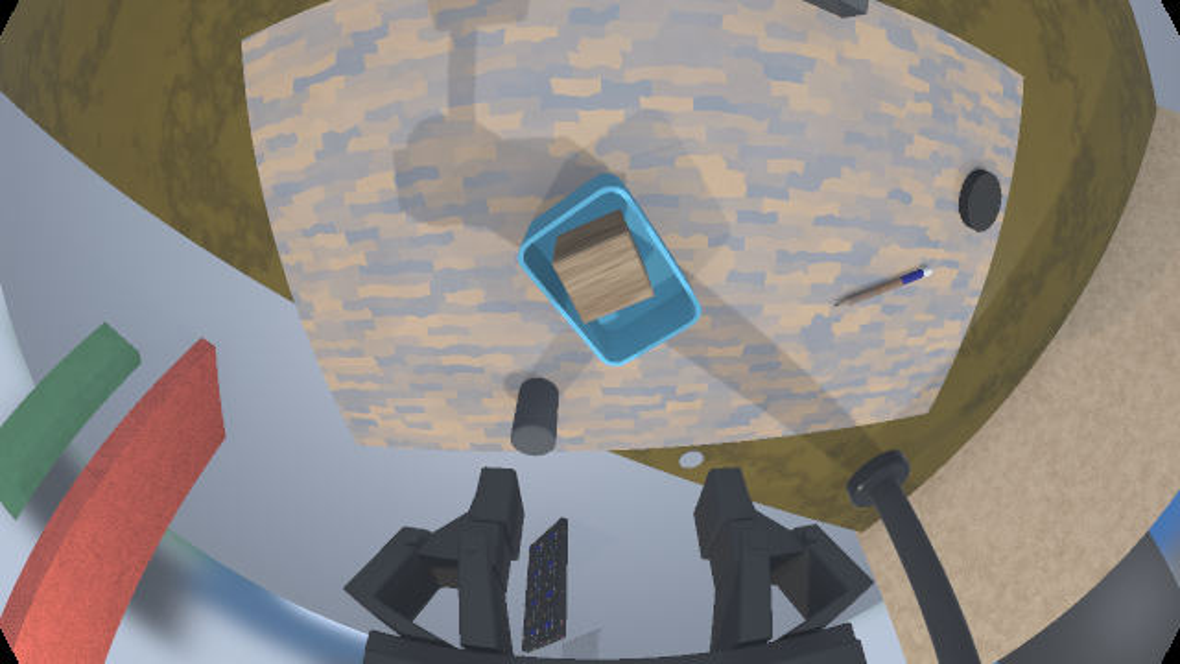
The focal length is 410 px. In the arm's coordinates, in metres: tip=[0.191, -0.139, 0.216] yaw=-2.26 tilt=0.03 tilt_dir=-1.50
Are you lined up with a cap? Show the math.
Cap: pixel (979, 200)
Going straight down, the gripper lands at: (597, 289)
Error right in the image ≈ 0.319 m
Error up in the image ≈ 0.077 m
Image right, in the arm's axes = (cos(yaw), sin(yaw)) = (cos(-2.26), sin(-2.26)) = (-0.636, -0.772)
Image up, in the arm's axes = (-sin(yaw), cos(yaw)) = (0.772, -0.636)
Move = error right × image right + error up × image up = 0.319 × (-0.636, -0.772) + 0.077 × (0.772, -0.636) = (-0.143, -0.295) m
New position = tip + move = (0.191, -0.139) + (-0.143, -0.295) = (0.048, -0.434) m
Length of the move = √((-0.143)² + (-0.295)²) = 0.328 m
Lined up (within 0.02 m)? 0.328 ≥ 0.02, so no
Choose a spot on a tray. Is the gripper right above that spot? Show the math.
Tray: pixel (633, 321)
Going straight down, the gripper lands at: (597, 289)
Error right in the image ≈ 0.027 m
Error up in the image ≈ -0.047 m
Image right, in the arm's axes = (cos(yaw), sin(yaw)) = (cos(-2.26), sin(-2.26)) = (-0.636, -0.772)
Image up, in the arm's axes = (-sin(yaw), cos(yaw)) = (0.772, -0.636)
Move = error right × image right + error up × image up = 0.027 × (-0.636, -0.772) + (-0.047) × (0.772, -0.636) = (-0.053, 0.009) m
New position = tip + move = (0.191, -0.139) + (-0.053, 0.009) = (0.138, -0.130) m
Length of the move = √((-0.053)² + 0.009²) = 0.054 m
Lined up (within 0.02 m)? 0.054 ≥ 0.02, so no
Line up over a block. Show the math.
Block: pixel (601, 266)
Going straight down, the gripper lands at: (597, 289)
Error right in the image ≈ 0.002 m
Error up in the image ≈ 0.013 m
Image right, in the arm's axes = (cos(yaw), sin(yaw)) = (cos(-2.26), sin(-2.26)) = (-0.636, -0.772)
Image up, in the arm's axes = (-sin(yaw), cos(yaw)) = (0.772, -0.636)
Move = error right × image right + error up × image up = 0.002 × (-0.636, -0.772) + 0.013 × (0.772, -0.636) = (0.009, -0.010) m
New position = tip + move = (0.191, -0.139) + (0.009, -0.010) = (0.200, -0.149) m
Length of the move = √(0.009² + (-0.010)²) = 0.013 m
Lined up already (within 0.02 m)? 0.013 < 0.02, so yes
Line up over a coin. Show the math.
Coin: pixel (690, 460)
Going straight down, the gripper lands at: (597, 289)
Error right in the image ≈ 0.094 m
Error up in the image ≈ -0.202 m
Image right, in the arm's axes = (cos(yaw), sin(yaw)) = (cos(-2.26), sin(-2.26)) = (-0.636, -0.772)
Image up, in the arm's axes = (-sin(yaw), cos(yaw)) = (0.772, -0.636)
Move = error right × image right + error up × image up = 0.094 × (-0.636, -0.772) + (-0.202) × (0.772, -0.636) = (-0.216, 0.056) m
New position = tip + move = (0.191, -0.139) + (-0.216, 0.056) = (-0.025, -0.083) m
Length of the move = √((-0.216)² + 0.056²) = 0.223 m
Lined up already (within 0.02 m)? 0.223 ≥ 0.02, so no
